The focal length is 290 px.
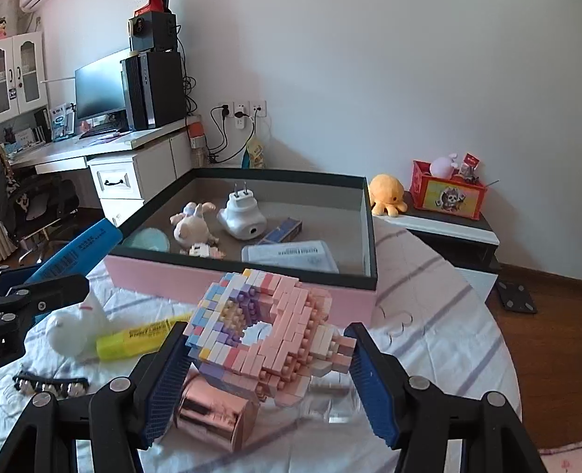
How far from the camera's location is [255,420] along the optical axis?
170mm

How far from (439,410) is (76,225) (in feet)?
7.794

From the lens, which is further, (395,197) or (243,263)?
(395,197)

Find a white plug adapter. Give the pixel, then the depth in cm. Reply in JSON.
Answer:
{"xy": [238, 216], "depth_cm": 34.4}

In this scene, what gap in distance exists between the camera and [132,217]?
1.025 feet

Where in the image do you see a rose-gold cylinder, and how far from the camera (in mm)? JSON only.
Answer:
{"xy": [212, 417], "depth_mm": 137}

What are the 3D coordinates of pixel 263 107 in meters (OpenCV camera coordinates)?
(-0.126, -0.638, 1.310)

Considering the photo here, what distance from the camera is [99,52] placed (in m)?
1.260

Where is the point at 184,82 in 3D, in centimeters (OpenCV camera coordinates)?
(-54.3, -83.0, 130.0)

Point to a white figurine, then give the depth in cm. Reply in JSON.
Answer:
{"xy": [79, 326], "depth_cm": 19.2}

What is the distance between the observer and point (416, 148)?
1.244 metres

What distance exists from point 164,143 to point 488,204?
1.636 m

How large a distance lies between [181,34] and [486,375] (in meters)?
1.705

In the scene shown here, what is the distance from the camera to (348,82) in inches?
45.94

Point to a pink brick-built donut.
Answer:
(268, 333)

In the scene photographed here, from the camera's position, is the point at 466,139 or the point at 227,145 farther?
the point at 227,145

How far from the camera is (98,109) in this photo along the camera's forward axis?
4.262 feet

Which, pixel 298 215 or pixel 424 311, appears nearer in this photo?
pixel 424 311

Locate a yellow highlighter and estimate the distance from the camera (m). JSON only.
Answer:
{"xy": [137, 337], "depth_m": 0.211}

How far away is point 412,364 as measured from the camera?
20.7cm

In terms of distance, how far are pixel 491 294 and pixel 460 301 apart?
4.557ft

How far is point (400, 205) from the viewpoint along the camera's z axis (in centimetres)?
112.4

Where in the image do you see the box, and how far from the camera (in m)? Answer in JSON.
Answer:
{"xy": [210, 263], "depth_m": 0.240}
